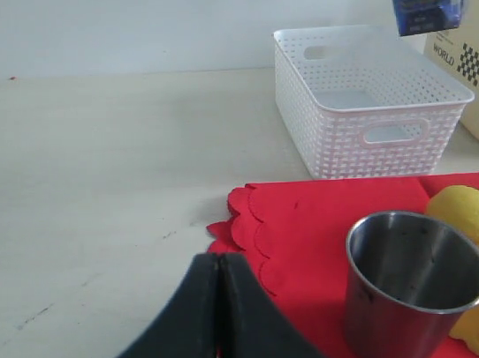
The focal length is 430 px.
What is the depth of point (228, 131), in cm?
52.3
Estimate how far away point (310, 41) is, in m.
0.558
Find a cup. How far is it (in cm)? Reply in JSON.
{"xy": [418, 272], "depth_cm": 29.0}
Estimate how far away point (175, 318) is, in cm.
8.3
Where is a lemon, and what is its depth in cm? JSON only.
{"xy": [461, 206], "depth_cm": 32.8}
